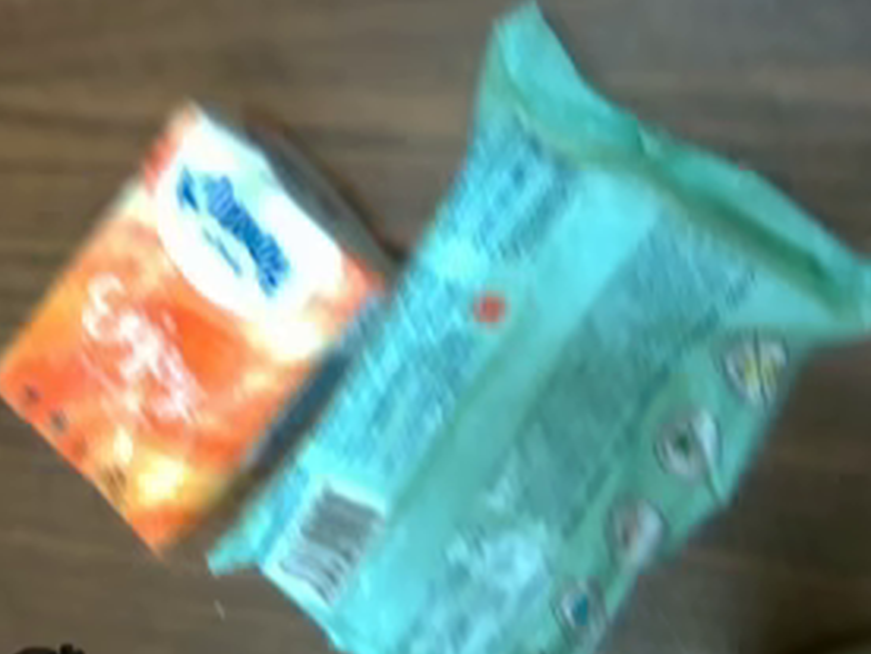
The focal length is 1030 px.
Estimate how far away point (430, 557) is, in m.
0.19
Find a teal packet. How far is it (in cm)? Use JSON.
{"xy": [626, 289], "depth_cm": 17.0}
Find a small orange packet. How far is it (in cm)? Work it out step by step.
Position in the image: (219, 285)
Endpoints: (76, 469), (305, 167)
Apparent size = √((305 − 76)² + (469 − 167)²) = 379 px
Actual size ≈ 7.6 cm
Depth = focal length × actual size / apparent size = 1030 × 7.6 / 379 = 20.7 cm
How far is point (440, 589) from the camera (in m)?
0.19
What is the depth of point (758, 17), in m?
0.18
